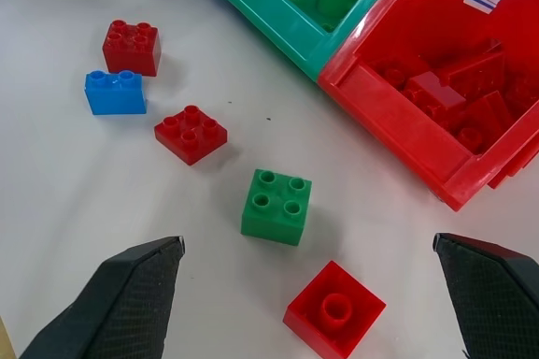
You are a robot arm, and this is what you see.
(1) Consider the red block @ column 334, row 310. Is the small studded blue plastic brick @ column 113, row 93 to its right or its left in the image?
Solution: Left
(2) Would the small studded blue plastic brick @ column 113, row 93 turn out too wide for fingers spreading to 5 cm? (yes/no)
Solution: No
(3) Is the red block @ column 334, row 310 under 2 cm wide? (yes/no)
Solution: No
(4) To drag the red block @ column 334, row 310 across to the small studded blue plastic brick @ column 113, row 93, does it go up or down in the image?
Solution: Up
